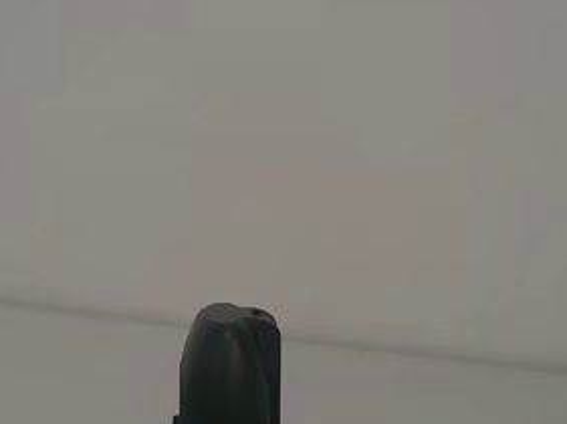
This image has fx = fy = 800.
The point at [23, 360] appears at a camera distance of 51.8 cm.
The straight-line distance between the point at [517, 307] and the point at [388, 206] is 12.1 cm.
Looking through the camera, the point at [517, 307] is about 58.5 cm away.
The point at [295, 55] and the point at [261, 215] sit about 11.4 cm from each other.
